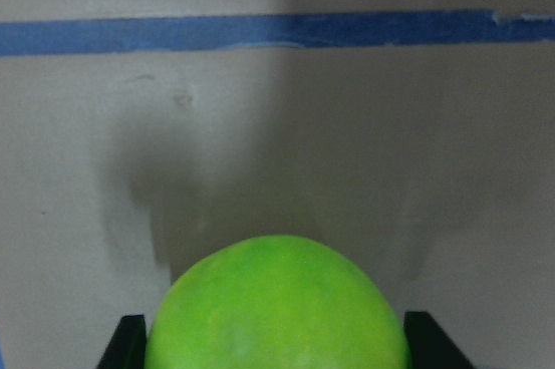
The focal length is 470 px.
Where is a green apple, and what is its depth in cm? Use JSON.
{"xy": [275, 318], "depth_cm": 12.7}
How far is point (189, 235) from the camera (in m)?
0.16
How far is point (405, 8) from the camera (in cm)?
13.7
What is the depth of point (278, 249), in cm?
14.7
